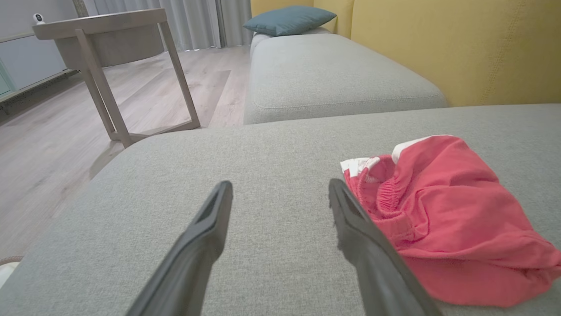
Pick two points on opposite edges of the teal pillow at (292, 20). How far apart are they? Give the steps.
Physical size ≈ 64.6 cm
Edge pixels: (243, 25), (335, 16)
Apparent size = sqrt((335 - 243)^2 + (25 - 16)^2) = 92 px
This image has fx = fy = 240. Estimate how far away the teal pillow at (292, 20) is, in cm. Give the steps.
Depth = focal length * physical size / apparent size = 240 * 64.6 / 92 = 168.5 cm
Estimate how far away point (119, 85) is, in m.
2.157
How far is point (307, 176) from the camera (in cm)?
31.2
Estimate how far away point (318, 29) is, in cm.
172.8
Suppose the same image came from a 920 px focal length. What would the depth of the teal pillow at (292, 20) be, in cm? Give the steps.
Depth = focal length * physical size / apparent size = 920 * 64.6 / 92 = 646.0 cm
